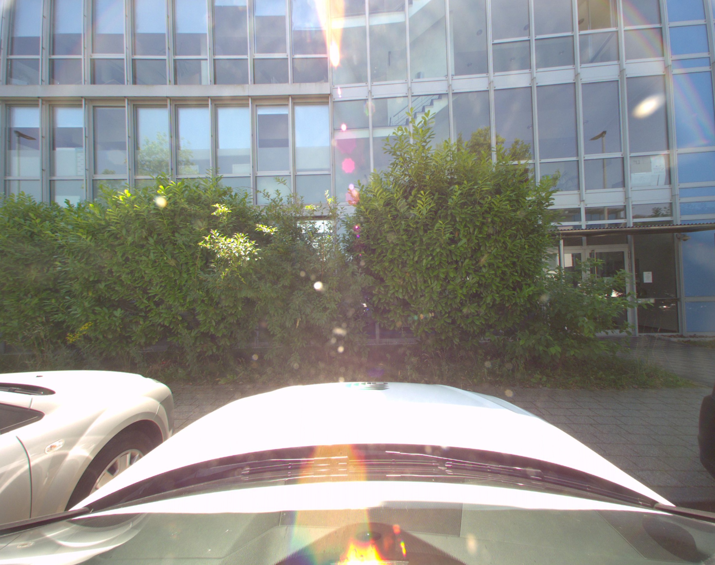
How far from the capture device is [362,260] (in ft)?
15.4

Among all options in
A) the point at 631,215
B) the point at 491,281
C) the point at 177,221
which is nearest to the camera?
the point at 491,281

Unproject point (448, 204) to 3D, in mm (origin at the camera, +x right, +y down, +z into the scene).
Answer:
(1232, -1082, 3823)

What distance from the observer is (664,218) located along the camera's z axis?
7.53 m

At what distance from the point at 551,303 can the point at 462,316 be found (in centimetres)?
169

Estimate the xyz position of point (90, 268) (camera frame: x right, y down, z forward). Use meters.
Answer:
(-4.01, -0.17, 3.94)

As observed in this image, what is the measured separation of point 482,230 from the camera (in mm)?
3658

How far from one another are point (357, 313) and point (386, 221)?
1.45 metres

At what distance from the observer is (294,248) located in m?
3.95

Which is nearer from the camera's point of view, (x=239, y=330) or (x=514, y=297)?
(x=514, y=297)

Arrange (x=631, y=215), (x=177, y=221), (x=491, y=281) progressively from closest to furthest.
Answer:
(x=491, y=281)
(x=177, y=221)
(x=631, y=215)

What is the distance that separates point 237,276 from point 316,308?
1083 mm

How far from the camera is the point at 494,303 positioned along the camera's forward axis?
4137mm

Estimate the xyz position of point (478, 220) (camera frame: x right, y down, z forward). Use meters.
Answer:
(1.58, -0.82, 3.64)

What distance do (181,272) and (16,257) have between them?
3.53 m

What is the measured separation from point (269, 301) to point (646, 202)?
10404mm

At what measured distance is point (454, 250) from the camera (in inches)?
146

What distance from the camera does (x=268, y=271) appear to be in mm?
3664

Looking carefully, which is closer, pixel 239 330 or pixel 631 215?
pixel 239 330

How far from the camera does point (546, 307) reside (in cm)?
414

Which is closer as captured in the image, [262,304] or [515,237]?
[515,237]

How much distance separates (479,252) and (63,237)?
691cm

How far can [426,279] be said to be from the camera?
3.83 metres
